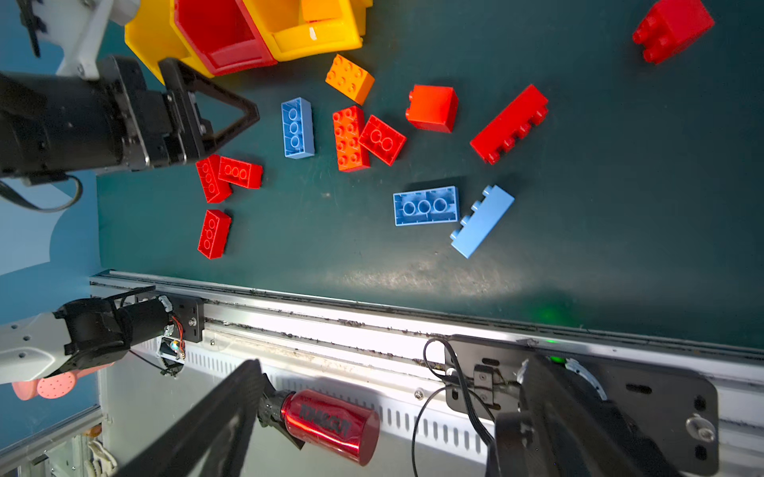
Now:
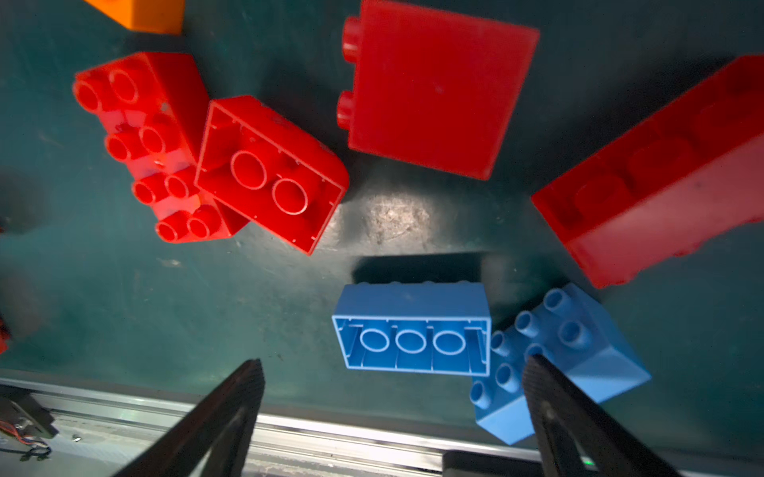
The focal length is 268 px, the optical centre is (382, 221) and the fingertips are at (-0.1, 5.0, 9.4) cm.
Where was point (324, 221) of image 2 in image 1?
[396, 151]
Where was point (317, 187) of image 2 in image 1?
[396, 139]
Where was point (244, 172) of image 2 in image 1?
[374, 136]
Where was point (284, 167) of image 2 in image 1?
[387, 133]
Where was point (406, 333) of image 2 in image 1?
[422, 202]
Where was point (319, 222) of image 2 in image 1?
[394, 151]
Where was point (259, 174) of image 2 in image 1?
[378, 137]
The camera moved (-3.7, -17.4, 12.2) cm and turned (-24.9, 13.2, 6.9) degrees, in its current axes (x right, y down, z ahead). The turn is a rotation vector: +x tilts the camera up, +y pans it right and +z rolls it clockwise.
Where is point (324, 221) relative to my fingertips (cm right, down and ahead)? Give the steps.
Match in image 1: (396, 151)
Lens distortion: small
Corrected for the turn = (396, 151) rotated by (24.9, -13.2, -6.9) degrees = (309, -1)
Shift in y = -1 - 221 = -222 px
Pixels from centre = -1 - 221 = -222 px
Depth = (focal length * move down - pixels from centre * move ahead) / shift = (268 * (-17.4) - (-222) * 12.2) / (-222) = (-4663.2 - (-2708.4)) / (-222) = -1954.8 / (-222) = 8.8 cm
Right of the camera = (x - centre x) * depth / focal length = (324 - 382) * 8.8 / 268 = -1.9 cm
Down from the camera = (y - centre y) * depth / focal length = (221 - 221) * 8.8 / 268 = 0.0 cm
Offset = (right, down, depth) - fingertips = (-1.9, 0.0, 8.8) - (-0.1, 5.0, 9.4) = (-1.8, -5.0, -0.6) cm
Would the fingertips close on that exact spot? no
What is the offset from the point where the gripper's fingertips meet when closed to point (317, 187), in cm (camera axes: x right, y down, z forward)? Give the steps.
Match in image 1: (396, 139)
Lens distortion: small, but non-square pixels can throw off triangulation
Depth ~ 9.3 cm
Right of the camera = (x - centre x) * depth / focal length = (317 - 382) * 9.3 / 268 = -2.3 cm
Down from the camera = (y - centre y) * depth / focal length = (187 - 221) * 9.3 / 268 = -1.2 cm
Offset = (right, down, depth) - fingertips = (-2.3, -1.2, 9.3) - (-0.1, 5.0, 9.4) = (-2.2, -6.2, -0.1) cm
Would the fingertips close on that exact spot? no
